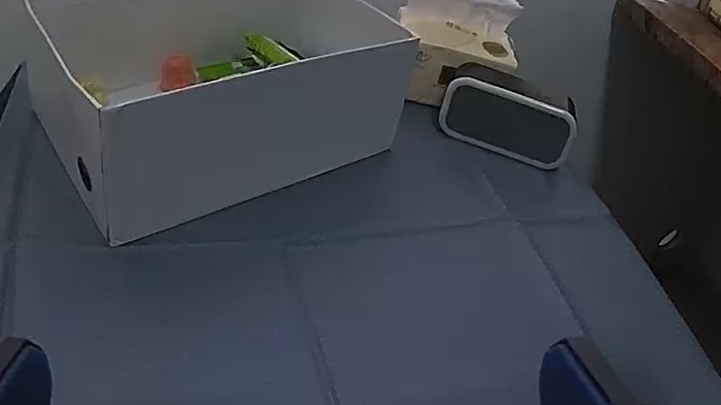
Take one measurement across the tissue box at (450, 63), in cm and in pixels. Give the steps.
Physical size: about 8.9 cm
Endpoints: (439, 105), (461, 27)
Apparent size = sqrt((461 - 439)^2 + (105 - 27)^2) = 81 px
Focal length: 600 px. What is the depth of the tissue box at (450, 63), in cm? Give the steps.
Distance = focal length * physical size / apparent size = 600 * 8.9 / 81 = 65.9 cm
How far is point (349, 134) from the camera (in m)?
0.515
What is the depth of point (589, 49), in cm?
87.9
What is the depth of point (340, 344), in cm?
38.3
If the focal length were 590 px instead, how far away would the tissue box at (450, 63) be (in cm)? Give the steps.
Distance = focal length * physical size / apparent size = 590 * 8.9 / 81 = 64.8 cm
